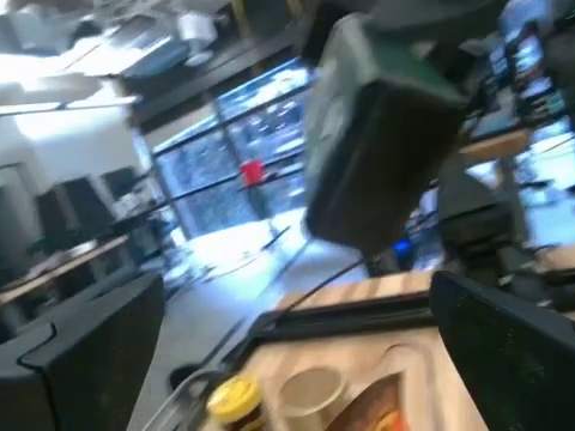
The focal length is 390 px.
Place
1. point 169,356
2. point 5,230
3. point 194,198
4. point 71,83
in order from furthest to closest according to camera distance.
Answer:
point 194,198 > point 71,83 > point 5,230 > point 169,356

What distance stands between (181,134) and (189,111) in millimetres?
330

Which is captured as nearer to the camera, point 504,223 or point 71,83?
point 504,223

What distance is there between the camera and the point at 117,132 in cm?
504.8

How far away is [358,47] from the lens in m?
0.12

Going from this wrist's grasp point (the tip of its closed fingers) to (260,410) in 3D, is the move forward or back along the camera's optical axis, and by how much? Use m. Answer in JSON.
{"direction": "forward", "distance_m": 0.228}

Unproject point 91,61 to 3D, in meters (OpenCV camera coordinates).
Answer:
(-2.333, -1.835, 4.491)

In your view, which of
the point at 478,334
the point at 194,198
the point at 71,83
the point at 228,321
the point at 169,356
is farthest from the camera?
the point at 194,198

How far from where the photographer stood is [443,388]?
1.380 feet

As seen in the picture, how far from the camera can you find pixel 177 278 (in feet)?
15.01

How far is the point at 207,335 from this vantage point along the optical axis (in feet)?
9.68

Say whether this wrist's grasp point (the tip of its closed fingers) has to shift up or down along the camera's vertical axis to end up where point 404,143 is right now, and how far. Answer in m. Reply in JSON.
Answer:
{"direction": "up", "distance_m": 0.040}

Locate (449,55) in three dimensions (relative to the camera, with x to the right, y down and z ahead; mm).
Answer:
(86, -85, 211)

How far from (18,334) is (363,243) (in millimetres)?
3567

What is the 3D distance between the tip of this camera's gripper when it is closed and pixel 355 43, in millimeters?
78

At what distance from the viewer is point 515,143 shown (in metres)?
1.56

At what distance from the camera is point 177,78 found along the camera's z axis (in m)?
5.10

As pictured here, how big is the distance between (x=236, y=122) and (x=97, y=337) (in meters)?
5.15

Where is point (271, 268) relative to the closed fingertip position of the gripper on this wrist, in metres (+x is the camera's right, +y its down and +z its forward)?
(-0.173, 0.521, 3.831)

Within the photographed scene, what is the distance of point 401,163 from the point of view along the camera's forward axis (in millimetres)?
109

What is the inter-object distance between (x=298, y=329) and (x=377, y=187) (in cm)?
55.4

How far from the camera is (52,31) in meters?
3.31

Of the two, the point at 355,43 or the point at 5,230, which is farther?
the point at 5,230

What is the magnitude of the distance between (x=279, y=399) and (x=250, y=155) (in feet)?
16.06

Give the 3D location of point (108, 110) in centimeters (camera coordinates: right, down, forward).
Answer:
(-237.0, -138.8, 500.7)

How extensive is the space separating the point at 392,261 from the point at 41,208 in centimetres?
324.6

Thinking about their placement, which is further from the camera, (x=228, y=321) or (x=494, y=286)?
(x=228, y=321)
